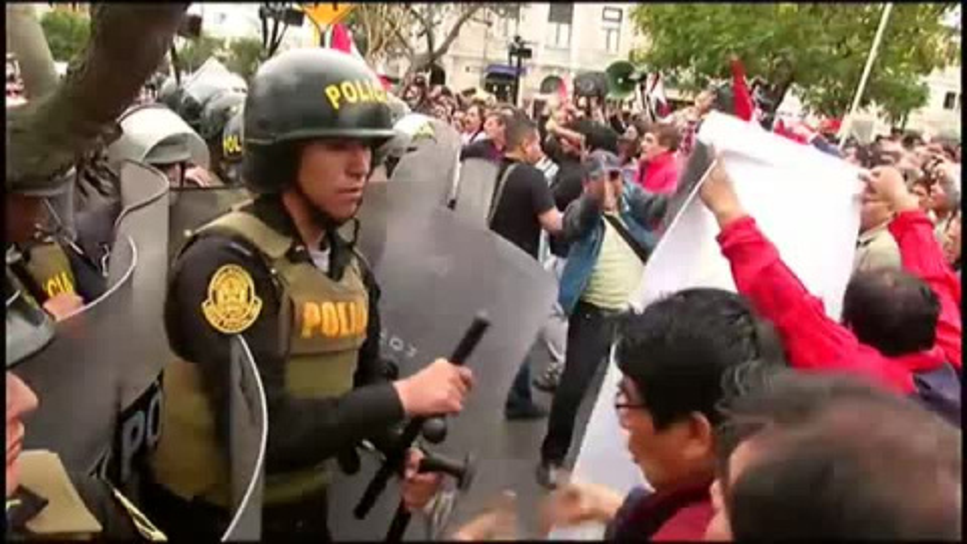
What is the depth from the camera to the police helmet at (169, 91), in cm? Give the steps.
Edge pixels: (172, 77), (166, 105)
Actual size across the line of sight ≈ 14.2 cm
Size in the image = √((172 - 166)² + (105 - 77)²) = 29 px
Focal length ≈ 1320 px
Distance from the camera = focal length · actual size / size in the image = 1320 · 14.2 / 29 = 646.3 cm
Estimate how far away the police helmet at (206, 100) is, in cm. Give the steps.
Edge pixels: (177, 102), (244, 102)
Actual size across the line of sight ≈ 30.2 cm
Size in the image = 244 - 177 = 67 px
Distance from the camera = focal length · actual size / size in the image = 1320 · 30.2 / 67 = 595.0 cm
